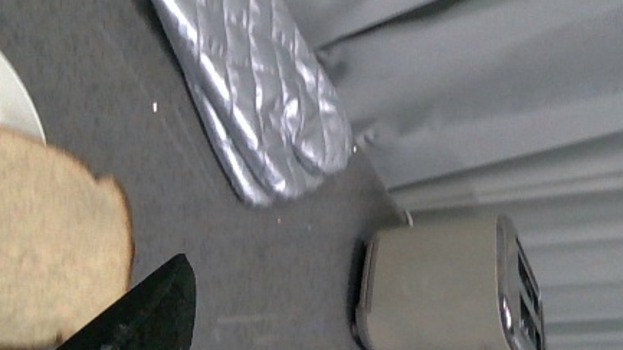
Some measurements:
is the gripper right of the bread
Write 1 for yes and 0 for no.
=> 1
Find the distance between the bread and the camera. (in m)
=> 0.278
